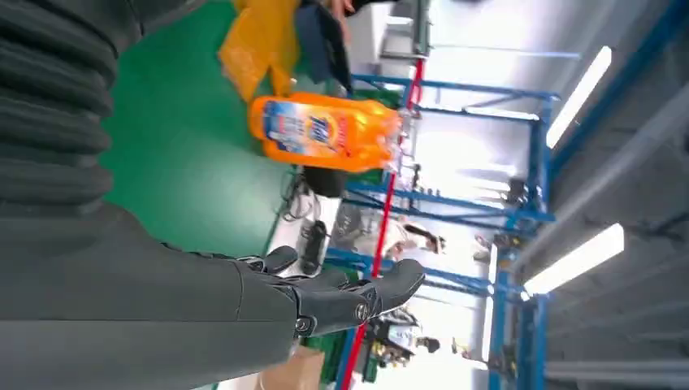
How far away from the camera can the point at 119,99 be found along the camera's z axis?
42.4cm

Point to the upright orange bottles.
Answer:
[325,131]
